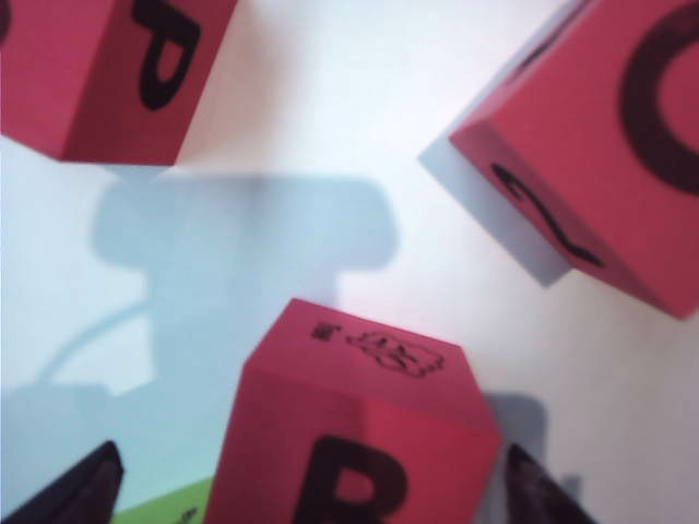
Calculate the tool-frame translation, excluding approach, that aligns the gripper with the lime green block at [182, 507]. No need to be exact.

The gripper should go 4 centimetres to the left and 5 centimetres down.

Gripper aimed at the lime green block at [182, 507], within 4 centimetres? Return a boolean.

False

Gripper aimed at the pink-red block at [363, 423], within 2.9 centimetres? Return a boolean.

True

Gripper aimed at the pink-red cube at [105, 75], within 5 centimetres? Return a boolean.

False

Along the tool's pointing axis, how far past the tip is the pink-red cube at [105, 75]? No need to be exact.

Roughly 3 centimetres.

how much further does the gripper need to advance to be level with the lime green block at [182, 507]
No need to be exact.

I'd say 3 centimetres.

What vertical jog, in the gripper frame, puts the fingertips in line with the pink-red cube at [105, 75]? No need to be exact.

The up/down move of the end effector in its own frame that lines it up with the pink-red cube at [105, 75] is 7 centimetres up.

